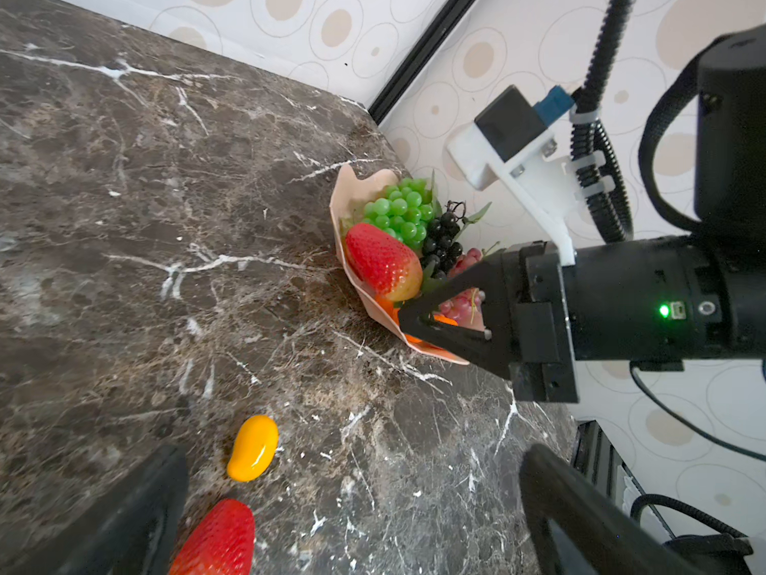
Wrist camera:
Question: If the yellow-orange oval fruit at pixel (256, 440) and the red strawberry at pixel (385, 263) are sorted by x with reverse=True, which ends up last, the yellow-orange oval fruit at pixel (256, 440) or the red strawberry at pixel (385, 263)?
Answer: the yellow-orange oval fruit

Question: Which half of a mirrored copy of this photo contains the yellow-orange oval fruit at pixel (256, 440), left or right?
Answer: right

